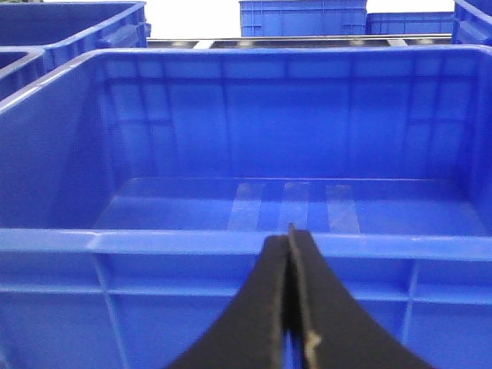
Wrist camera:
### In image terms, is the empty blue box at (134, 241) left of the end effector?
Yes

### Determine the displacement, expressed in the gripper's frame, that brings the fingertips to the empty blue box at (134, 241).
6.7 cm left, then 3.4 cm down, then 6.5 cm forward

